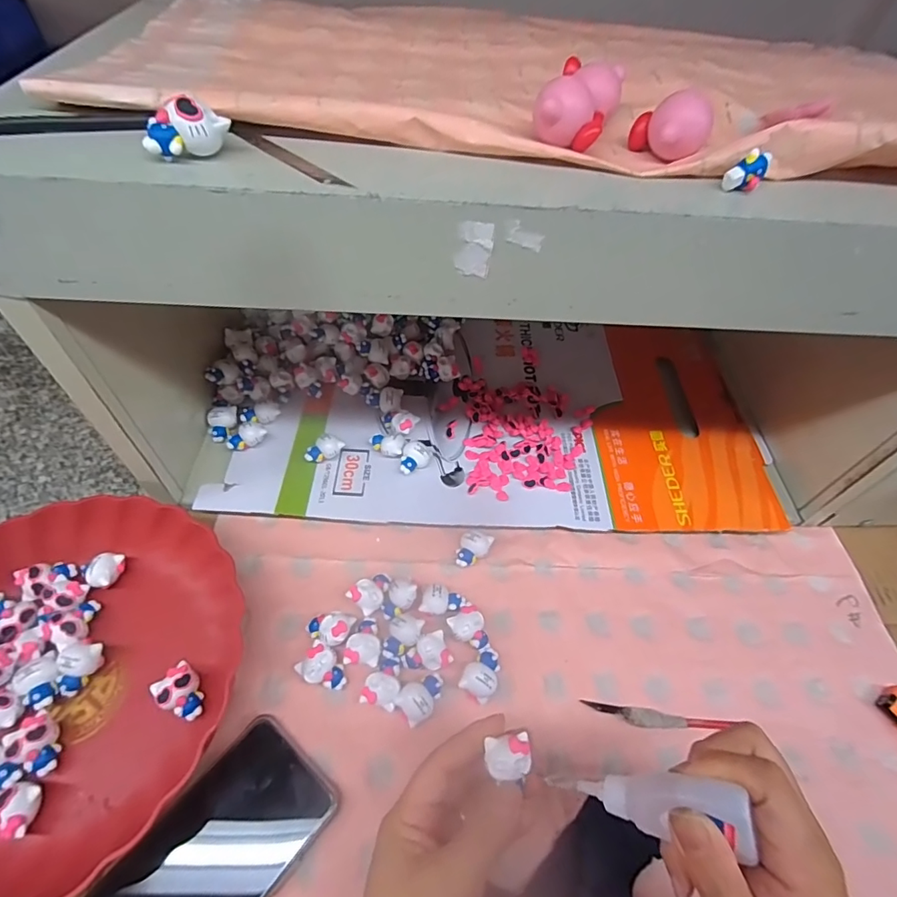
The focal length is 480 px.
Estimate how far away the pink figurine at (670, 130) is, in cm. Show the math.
Opposite edges: (632, 125), (712, 125)
Physical size ≈ 4.0 cm
Size in pixels = 712 - 632 = 80 px
Depth = focal length * physical size / size in pixels = 480 * 4.0 / 80 = 24.0 cm
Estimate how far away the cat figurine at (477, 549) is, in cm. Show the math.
Opposite edges: (478, 531), (464, 567)
Physical size ≈ 3.3 cm
Size in pixels = sqrt((478 - 464)^2 + (567 - 531)^2) = 39 px
Depth = focal length * physical size / size in pixels = 480 * 3.3 / 39 = 40.6 cm
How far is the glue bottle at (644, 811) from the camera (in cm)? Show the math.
Opposite edges: (548, 779), (757, 842)
Physical size ≈ 10.3 cm
Size in pixels = sqrt((757 - 548)^2 + (842 - 779)^2) = 218 px
Depth = focal length * physical size / size in pixels = 480 * 10.3 / 218 = 22.7 cm
